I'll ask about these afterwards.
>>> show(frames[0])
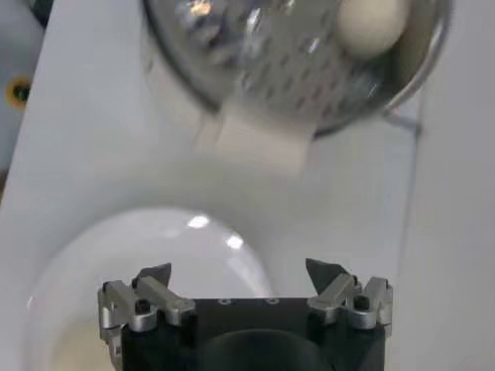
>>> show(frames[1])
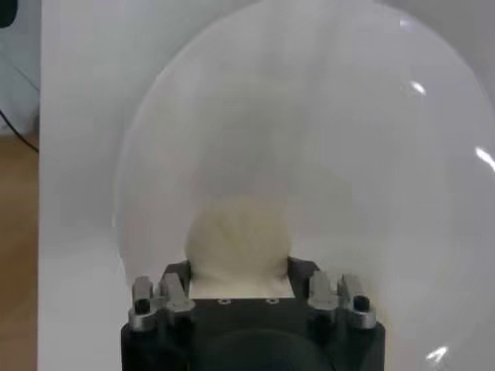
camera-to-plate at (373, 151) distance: 0.273 metres
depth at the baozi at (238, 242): 0.226 metres
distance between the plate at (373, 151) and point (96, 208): 0.220 metres
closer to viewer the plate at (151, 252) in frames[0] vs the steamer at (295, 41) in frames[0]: the steamer
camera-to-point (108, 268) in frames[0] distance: 0.405 metres
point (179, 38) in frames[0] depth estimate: 0.298 metres
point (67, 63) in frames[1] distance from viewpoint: 0.232 metres
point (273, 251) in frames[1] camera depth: 0.228 metres
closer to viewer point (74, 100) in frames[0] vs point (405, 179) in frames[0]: point (74, 100) in frames[0]
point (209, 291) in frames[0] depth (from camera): 0.446 metres
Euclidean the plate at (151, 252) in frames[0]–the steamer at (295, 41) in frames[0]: 0.304 metres
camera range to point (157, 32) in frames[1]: 0.242 metres
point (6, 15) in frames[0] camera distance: 0.825 metres
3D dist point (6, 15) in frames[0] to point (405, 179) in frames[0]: 1.025 metres
